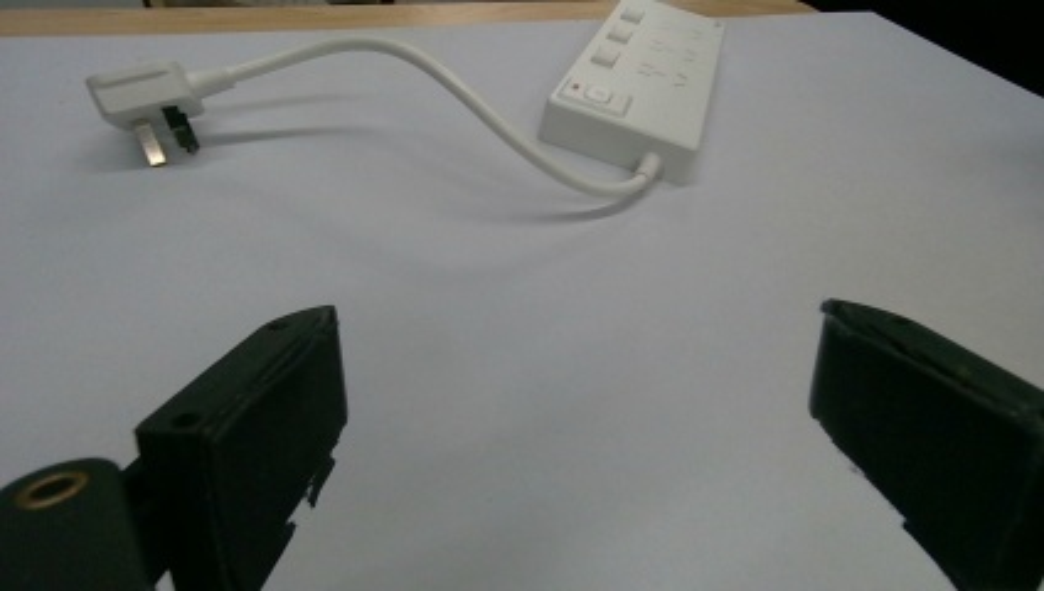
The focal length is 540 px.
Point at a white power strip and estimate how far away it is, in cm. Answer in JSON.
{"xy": [624, 109], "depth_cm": 29.3}
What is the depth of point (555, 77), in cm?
36.4
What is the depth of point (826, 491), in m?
0.18
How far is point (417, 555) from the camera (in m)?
0.15
